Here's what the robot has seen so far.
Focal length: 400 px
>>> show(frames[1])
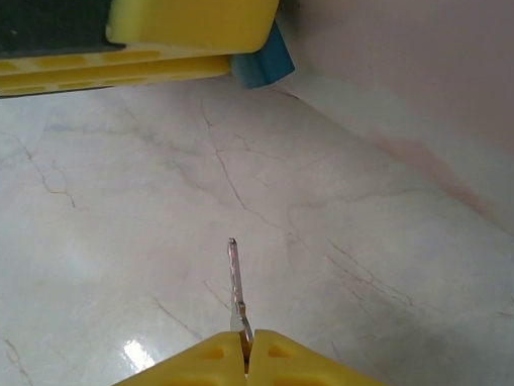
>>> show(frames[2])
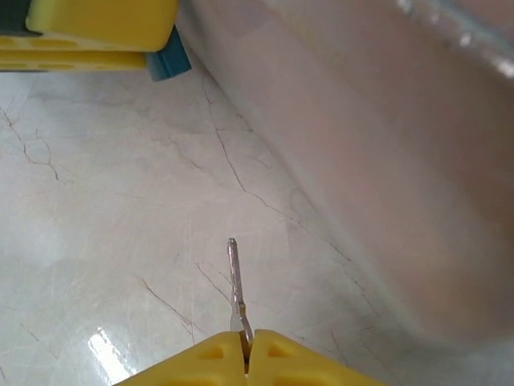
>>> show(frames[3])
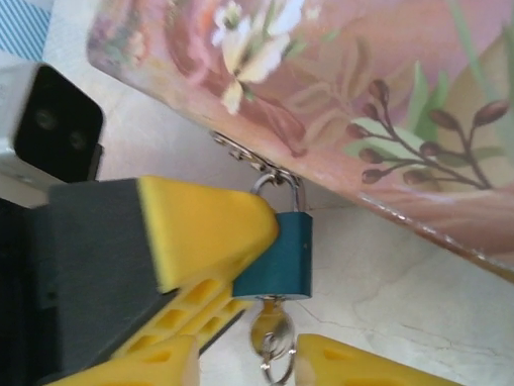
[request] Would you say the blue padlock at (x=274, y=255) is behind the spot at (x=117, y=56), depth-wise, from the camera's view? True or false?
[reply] False.
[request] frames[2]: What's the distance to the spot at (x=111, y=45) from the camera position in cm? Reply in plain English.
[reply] Approximately 9.3 centimeters.
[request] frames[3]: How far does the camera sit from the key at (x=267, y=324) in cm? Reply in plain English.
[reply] I'd say 11.6 centimeters.
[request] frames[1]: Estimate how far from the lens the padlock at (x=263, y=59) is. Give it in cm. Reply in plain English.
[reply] 8.5 centimeters or so.
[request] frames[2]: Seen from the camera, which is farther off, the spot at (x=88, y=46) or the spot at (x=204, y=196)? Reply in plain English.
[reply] The spot at (x=204, y=196) is deeper.
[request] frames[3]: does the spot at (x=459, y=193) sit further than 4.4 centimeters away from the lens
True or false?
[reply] True.
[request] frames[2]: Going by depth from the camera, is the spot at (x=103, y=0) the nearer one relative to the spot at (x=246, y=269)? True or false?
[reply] True.
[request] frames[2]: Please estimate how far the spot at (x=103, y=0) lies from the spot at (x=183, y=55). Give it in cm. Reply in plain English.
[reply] Around 3.0 centimeters.
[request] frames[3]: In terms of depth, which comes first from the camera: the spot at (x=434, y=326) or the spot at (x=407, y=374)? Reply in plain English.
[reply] The spot at (x=407, y=374), it seems.
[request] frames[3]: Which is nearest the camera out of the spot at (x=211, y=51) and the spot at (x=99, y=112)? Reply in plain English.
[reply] Closer: the spot at (x=211, y=51)
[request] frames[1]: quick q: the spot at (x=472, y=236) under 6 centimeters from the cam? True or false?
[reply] False.
